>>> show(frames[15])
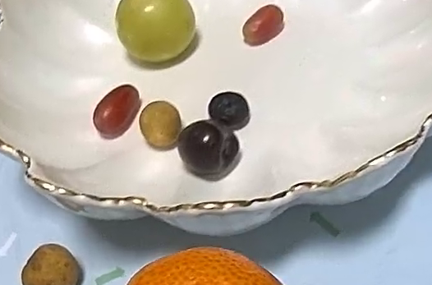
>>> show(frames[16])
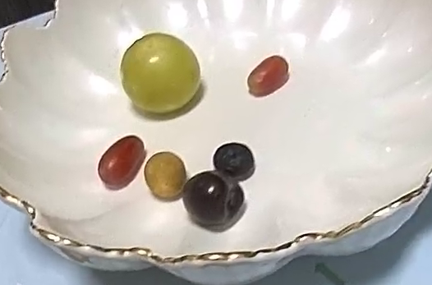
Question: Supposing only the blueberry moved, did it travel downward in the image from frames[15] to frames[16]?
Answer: yes

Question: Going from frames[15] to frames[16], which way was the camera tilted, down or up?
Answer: up

